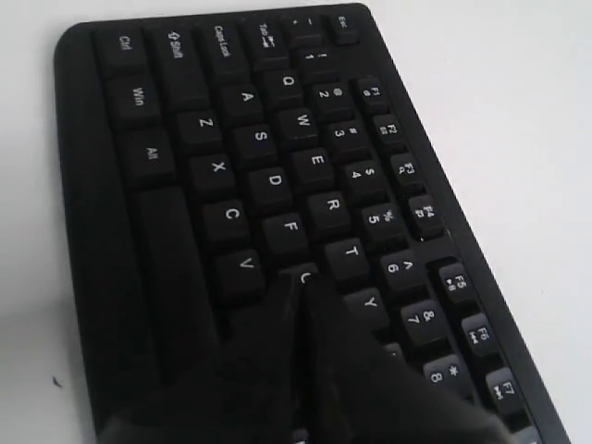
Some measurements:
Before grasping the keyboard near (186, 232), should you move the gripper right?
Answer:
Nope.
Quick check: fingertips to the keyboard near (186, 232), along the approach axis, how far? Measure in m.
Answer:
0.039 m.
